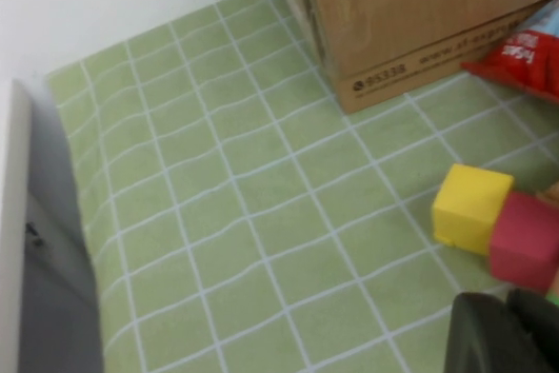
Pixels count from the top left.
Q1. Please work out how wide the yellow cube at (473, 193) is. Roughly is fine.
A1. ~3 cm

